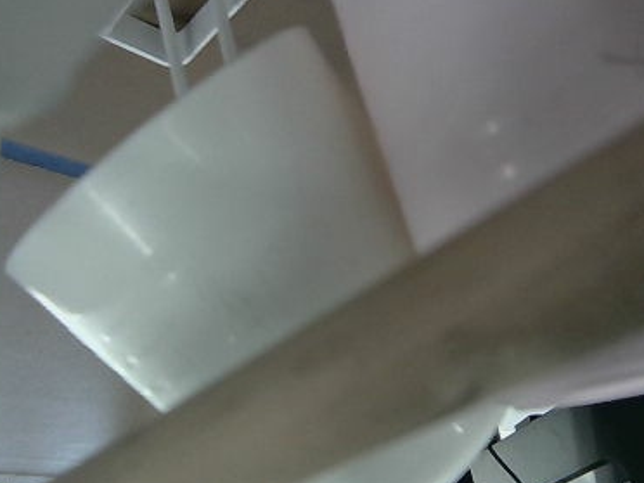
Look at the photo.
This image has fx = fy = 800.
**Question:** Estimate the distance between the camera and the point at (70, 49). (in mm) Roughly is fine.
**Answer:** roughly 65 mm

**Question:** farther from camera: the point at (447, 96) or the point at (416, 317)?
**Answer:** the point at (447, 96)

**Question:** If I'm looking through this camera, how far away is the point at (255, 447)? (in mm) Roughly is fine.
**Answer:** roughly 74 mm

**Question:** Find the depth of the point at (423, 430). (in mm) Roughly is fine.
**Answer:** roughly 68 mm

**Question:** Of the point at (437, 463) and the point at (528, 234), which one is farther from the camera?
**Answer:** the point at (437, 463)

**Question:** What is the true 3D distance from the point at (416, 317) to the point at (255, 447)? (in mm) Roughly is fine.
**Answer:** roughly 23 mm

